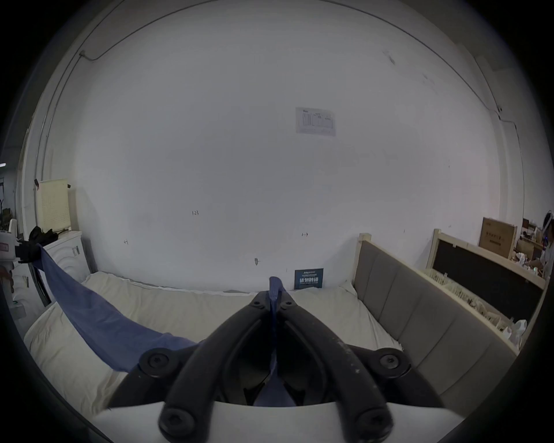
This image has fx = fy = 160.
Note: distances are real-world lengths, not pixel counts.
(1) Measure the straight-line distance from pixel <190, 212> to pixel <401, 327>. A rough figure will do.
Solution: About 1126 millimeters.
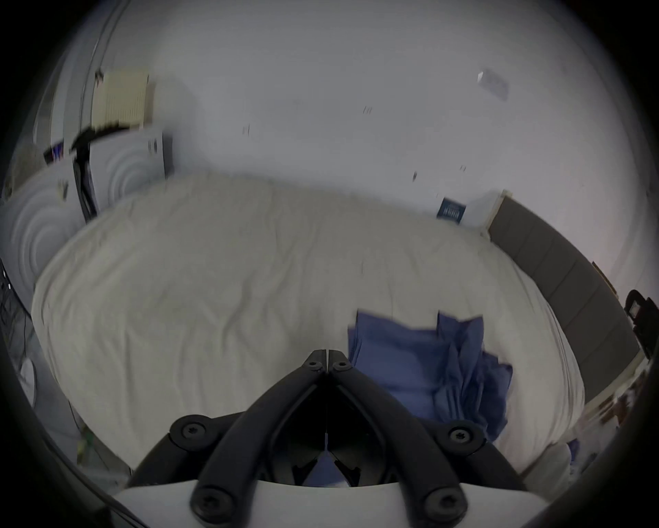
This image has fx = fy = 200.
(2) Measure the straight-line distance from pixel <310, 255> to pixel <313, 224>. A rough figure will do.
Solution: About 160 millimeters.
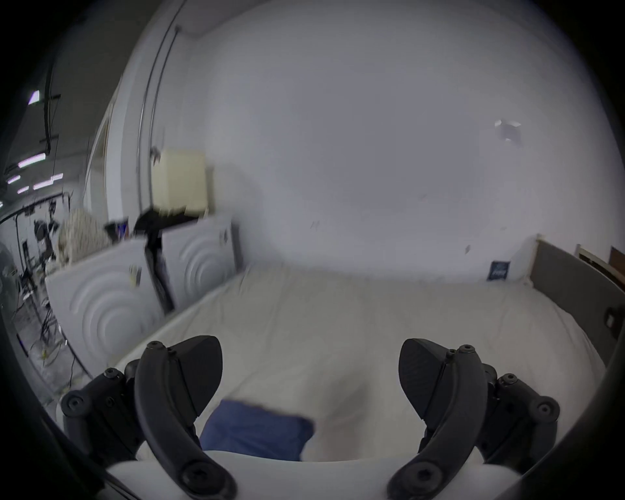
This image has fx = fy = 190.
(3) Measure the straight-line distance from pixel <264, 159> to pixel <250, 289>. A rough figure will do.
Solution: About 859 millimeters.
